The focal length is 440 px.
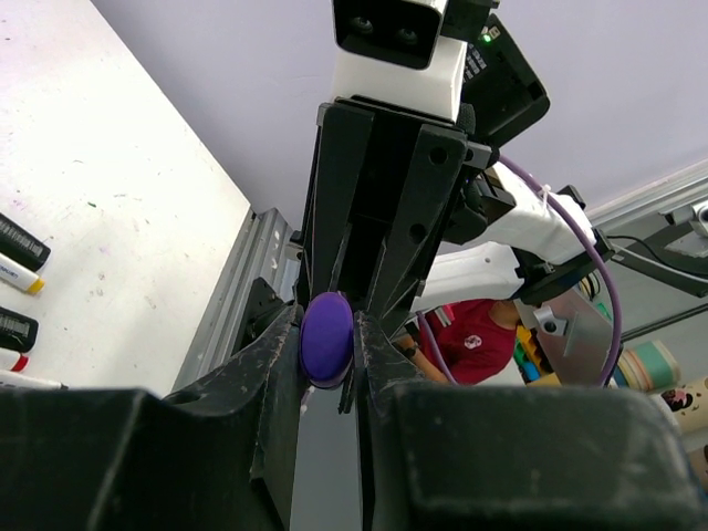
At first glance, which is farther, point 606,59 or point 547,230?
point 606,59

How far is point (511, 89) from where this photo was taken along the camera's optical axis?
0.239m

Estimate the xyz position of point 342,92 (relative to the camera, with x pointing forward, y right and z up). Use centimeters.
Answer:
(19.6, -0.2, 8.0)

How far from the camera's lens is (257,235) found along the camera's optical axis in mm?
675

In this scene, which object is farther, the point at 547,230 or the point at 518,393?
the point at 547,230

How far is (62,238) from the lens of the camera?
1.148 feet

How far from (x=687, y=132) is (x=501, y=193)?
56.0 cm

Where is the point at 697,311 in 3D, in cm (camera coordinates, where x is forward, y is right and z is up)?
(261.8, 214.4, -25.4)

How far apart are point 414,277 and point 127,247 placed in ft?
1.019

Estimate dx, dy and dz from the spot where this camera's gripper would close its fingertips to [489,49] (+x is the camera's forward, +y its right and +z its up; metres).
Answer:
(0.083, 0.083, 0.135)

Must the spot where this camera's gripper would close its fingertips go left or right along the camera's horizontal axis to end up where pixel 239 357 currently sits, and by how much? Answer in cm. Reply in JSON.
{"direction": "left", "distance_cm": 1.9}

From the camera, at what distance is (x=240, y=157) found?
27.34 inches

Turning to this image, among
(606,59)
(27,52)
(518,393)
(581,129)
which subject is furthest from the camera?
(581,129)

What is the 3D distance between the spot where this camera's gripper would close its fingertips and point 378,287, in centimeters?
4.5

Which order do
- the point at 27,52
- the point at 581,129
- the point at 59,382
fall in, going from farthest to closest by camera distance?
1. the point at 581,129
2. the point at 27,52
3. the point at 59,382

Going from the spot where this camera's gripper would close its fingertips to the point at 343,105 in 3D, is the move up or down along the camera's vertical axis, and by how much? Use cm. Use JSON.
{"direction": "up", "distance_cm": 8.8}

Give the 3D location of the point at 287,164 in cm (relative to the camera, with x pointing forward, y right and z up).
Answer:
(70.4, -9.5, 17.1)

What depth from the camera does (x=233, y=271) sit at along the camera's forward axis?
566mm

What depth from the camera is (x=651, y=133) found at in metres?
0.679

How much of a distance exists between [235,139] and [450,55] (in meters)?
0.555

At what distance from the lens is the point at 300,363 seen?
0.312ft

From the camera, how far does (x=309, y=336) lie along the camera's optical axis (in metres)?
0.113

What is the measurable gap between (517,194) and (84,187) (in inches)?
15.18

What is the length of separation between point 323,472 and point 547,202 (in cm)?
40.2

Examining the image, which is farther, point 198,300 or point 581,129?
point 581,129

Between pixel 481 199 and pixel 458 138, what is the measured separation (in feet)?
0.493

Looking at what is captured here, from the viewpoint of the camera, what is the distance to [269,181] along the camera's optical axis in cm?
72.1
